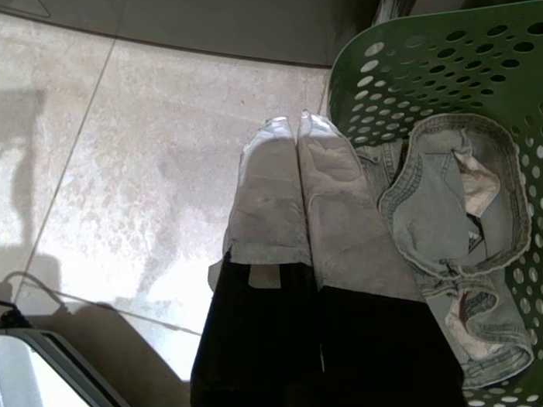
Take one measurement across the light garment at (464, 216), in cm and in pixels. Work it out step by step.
Real size ≈ 31.3 cm
Edges: (421, 121), (530, 362)
Apparent size = sqrt((530 - 421)^2 + (362 - 121)^2) = 265 px
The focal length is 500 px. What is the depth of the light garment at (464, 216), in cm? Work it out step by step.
Depth = focal length * real size / apparent size = 500 * 31.3 / 265 = 59.1 cm
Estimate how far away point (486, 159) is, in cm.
63.6
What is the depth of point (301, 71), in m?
0.76
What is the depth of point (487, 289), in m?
0.58
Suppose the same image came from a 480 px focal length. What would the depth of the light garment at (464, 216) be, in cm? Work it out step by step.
Depth = focal length * real size / apparent size = 480 * 31.3 / 265 = 56.7 cm
